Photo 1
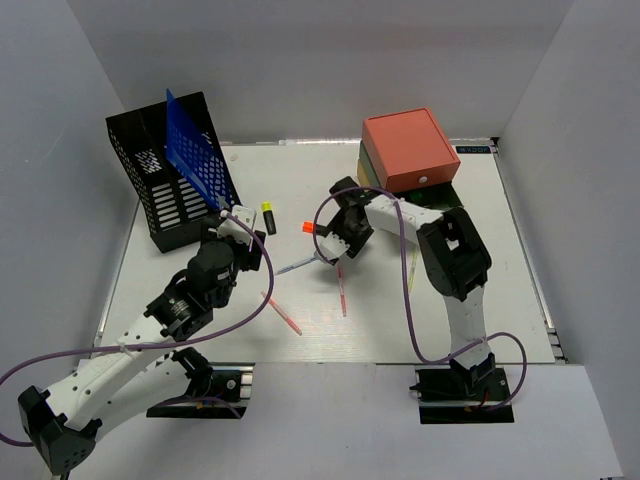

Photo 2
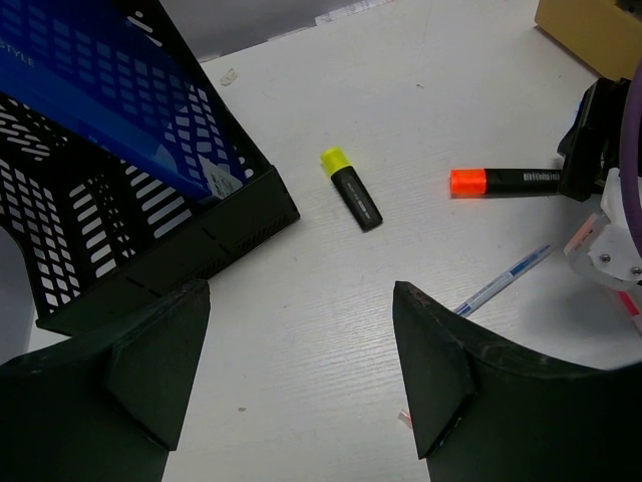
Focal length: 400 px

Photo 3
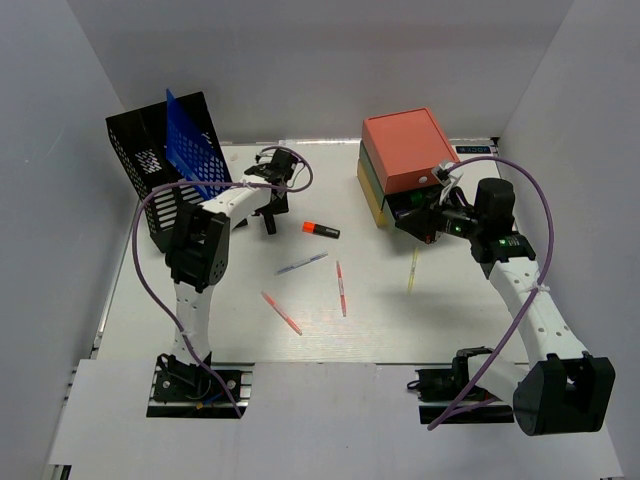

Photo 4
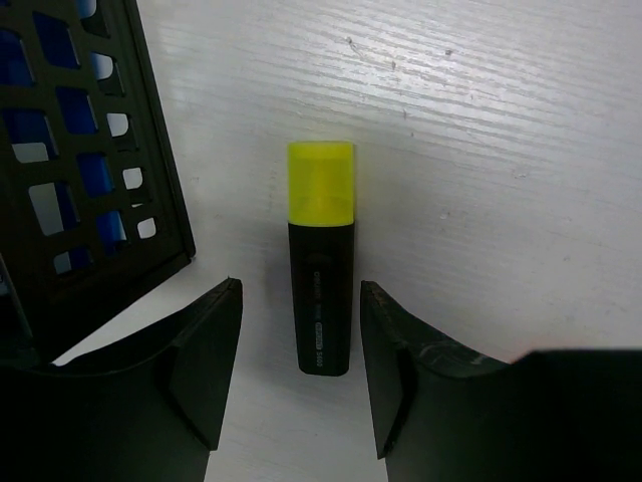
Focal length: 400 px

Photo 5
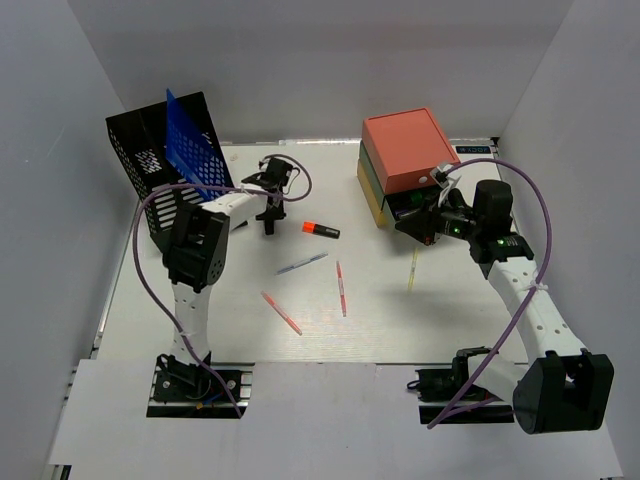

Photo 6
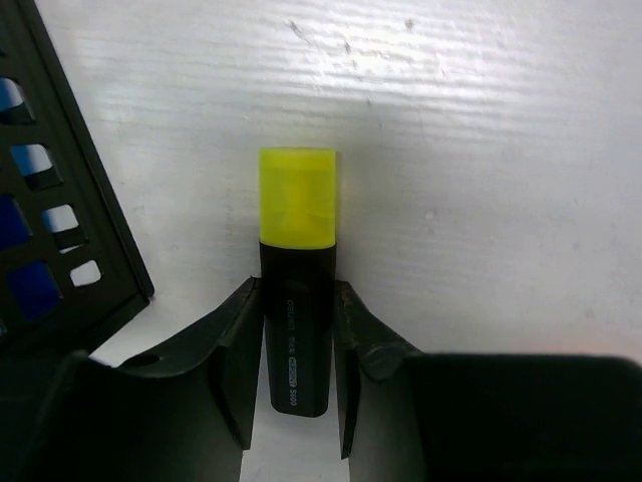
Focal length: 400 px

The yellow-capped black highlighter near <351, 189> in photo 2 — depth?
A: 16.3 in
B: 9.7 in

A: 16.3 in

